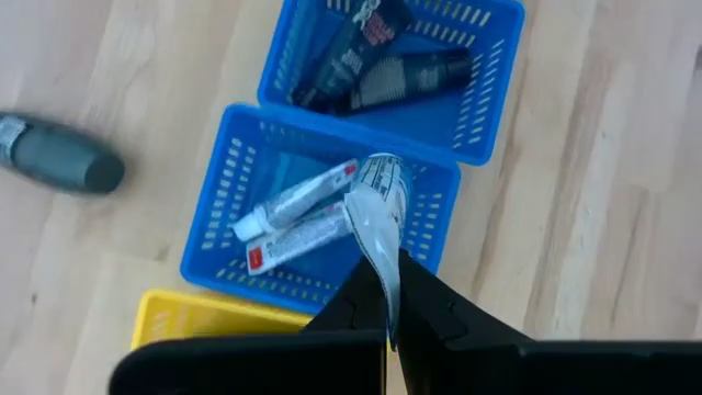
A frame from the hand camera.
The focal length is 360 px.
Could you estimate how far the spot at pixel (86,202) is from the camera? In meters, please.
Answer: Approx. 0.265 m
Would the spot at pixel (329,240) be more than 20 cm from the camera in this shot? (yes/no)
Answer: Yes
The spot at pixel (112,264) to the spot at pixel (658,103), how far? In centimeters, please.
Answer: Approx. 45.6 cm
